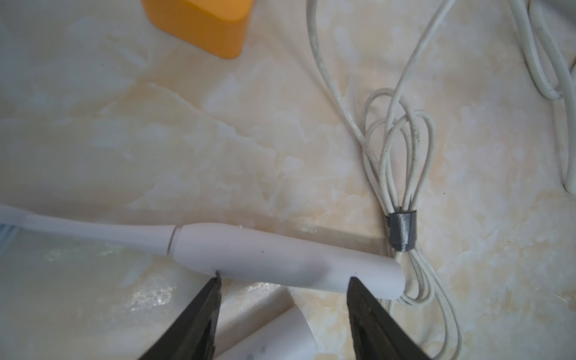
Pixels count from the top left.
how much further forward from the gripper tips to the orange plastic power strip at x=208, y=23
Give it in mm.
around 42 mm
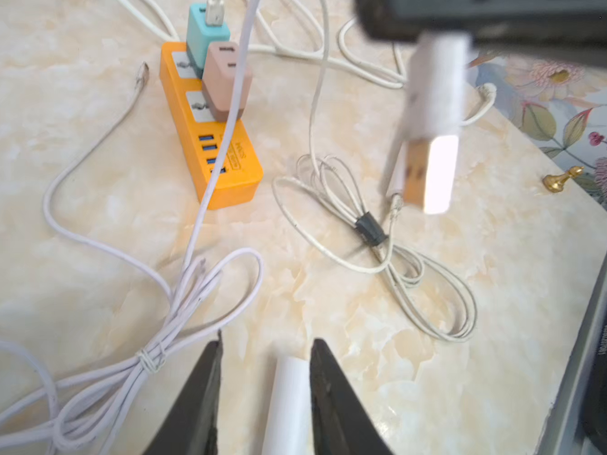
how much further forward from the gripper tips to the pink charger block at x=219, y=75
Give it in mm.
around 179 mm
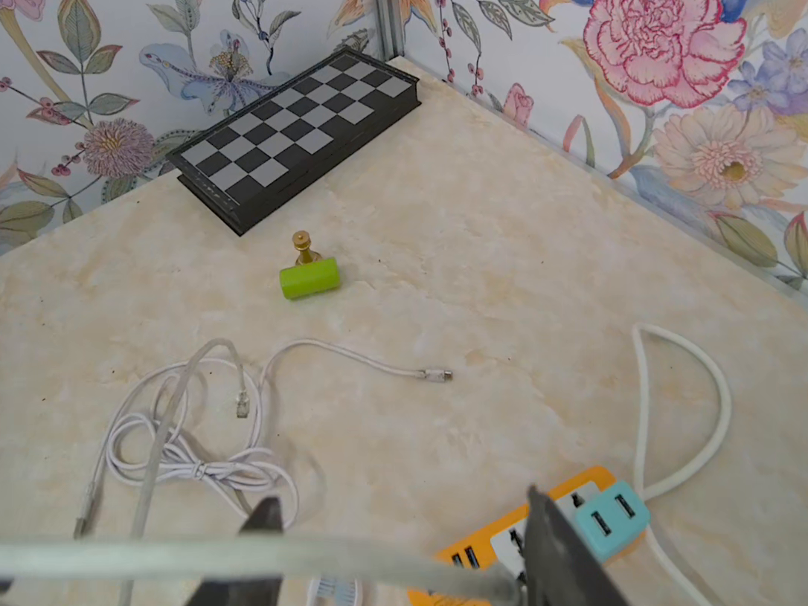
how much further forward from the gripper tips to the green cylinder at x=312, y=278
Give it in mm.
around 375 mm
